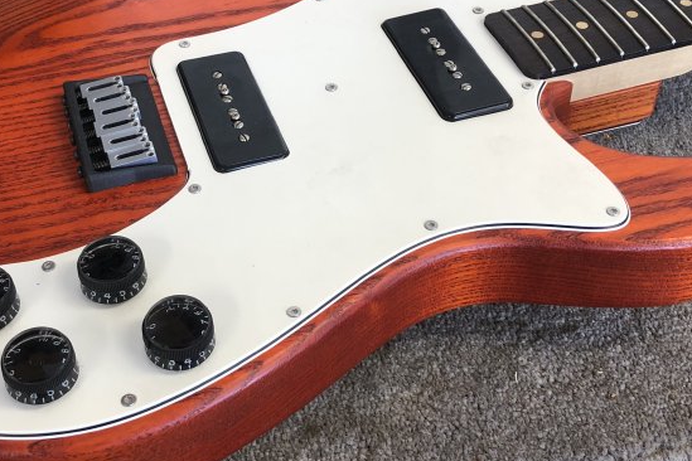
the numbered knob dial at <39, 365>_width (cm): 3
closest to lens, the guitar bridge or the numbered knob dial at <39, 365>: numbered knob dial
